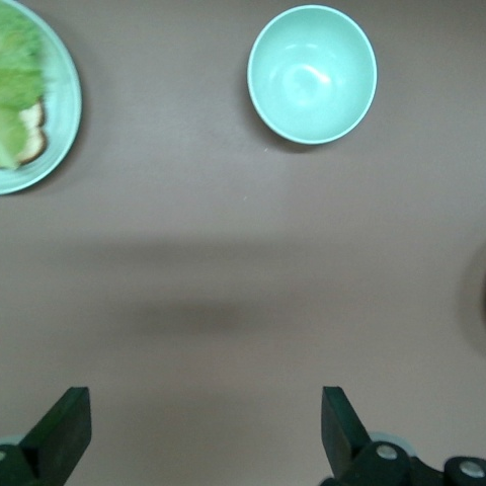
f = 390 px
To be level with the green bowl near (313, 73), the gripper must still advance 298 mm.
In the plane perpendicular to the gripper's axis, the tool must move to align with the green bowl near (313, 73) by 101 mm right and 233 mm up.
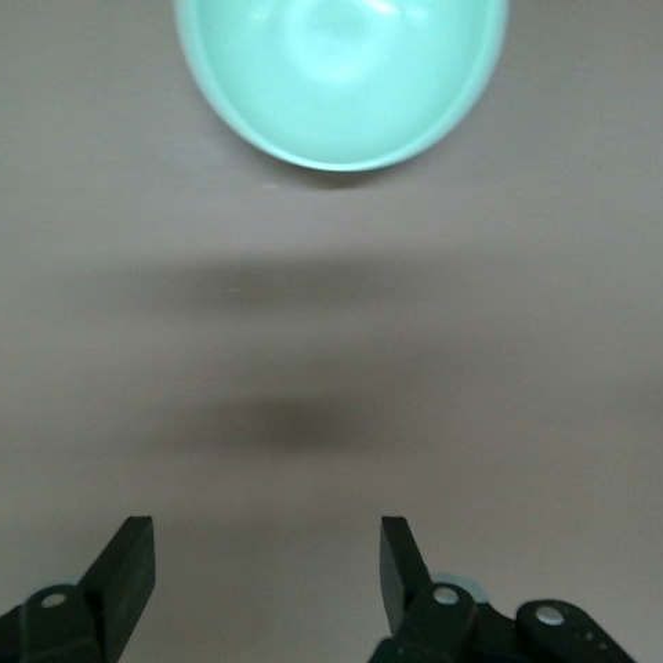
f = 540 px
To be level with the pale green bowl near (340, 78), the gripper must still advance 124 mm.
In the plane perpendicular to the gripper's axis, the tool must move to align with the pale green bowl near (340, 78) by 31 mm right and 185 mm up.
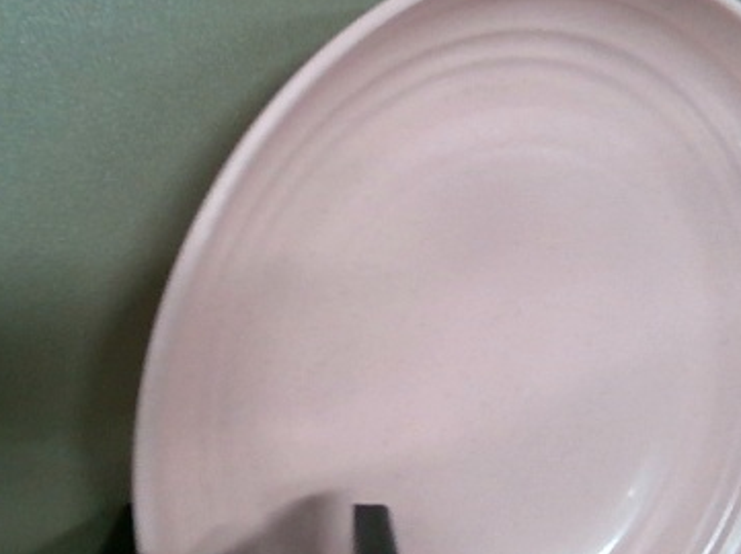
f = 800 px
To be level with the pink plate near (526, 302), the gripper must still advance 30 mm.
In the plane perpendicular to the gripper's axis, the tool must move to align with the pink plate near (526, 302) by 63 mm right and 47 mm up.
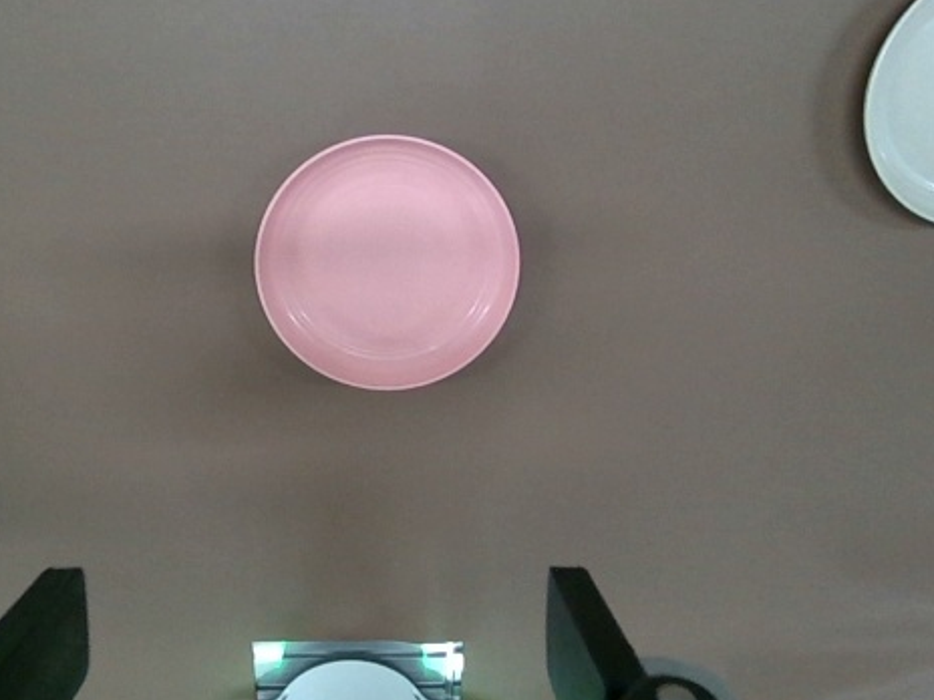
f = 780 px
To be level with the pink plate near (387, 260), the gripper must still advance 447 mm.
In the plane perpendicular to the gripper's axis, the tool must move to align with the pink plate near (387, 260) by 24 mm right and 46 mm up.
